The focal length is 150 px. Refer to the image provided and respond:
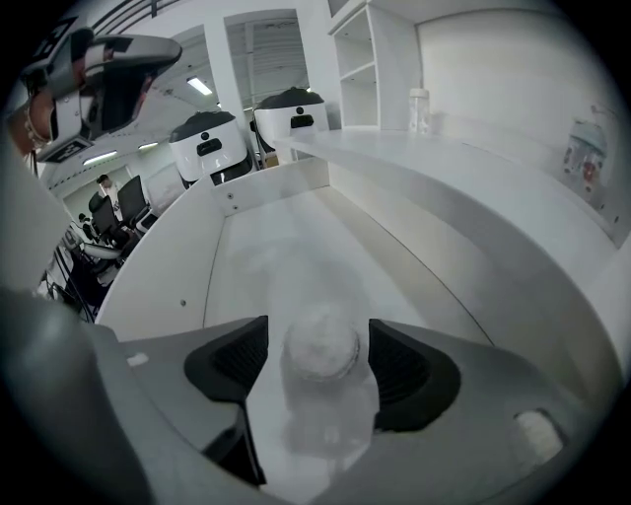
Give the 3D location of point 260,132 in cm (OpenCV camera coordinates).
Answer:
(-40.9, -84.6, 89.8)

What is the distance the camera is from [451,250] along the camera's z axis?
0.407ft

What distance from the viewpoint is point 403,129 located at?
434 mm

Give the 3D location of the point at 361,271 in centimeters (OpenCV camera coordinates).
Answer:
(5.5, 3.0, 17.7)

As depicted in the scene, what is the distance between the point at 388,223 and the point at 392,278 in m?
0.09

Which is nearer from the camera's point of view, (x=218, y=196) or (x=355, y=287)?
(x=355, y=287)

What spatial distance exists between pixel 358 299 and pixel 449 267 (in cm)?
10.9

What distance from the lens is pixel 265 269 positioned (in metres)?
0.20

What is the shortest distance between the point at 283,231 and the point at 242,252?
0.261ft

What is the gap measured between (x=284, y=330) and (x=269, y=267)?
0.09 meters

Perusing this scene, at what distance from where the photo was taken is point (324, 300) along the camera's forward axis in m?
0.15

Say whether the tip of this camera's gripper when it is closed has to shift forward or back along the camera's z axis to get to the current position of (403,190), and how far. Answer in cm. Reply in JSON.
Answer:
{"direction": "back", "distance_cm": 3.8}

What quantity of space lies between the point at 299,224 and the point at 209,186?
0.737 feet

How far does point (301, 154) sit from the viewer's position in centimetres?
31.8

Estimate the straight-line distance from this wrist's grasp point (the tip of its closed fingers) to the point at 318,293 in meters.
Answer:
0.06

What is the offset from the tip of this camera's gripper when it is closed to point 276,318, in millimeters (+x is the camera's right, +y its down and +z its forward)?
(-35, 22, 39)

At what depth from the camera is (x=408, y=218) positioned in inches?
6.81

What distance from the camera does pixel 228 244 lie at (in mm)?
253

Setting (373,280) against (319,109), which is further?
(319,109)

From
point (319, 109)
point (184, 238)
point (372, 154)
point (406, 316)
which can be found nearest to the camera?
point (372, 154)

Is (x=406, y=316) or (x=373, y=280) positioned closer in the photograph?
(x=406, y=316)

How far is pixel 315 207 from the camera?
307mm

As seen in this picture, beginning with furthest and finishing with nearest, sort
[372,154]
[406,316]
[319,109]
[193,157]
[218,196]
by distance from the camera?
[319,109] → [193,157] → [218,196] → [406,316] → [372,154]

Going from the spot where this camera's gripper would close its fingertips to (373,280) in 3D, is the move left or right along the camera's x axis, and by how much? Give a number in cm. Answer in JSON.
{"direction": "right", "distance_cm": 7.3}

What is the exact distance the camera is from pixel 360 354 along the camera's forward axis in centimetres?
11.2

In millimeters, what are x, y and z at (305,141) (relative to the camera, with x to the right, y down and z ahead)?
(-19, -179, 220)

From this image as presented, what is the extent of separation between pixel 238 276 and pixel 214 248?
0.313 ft
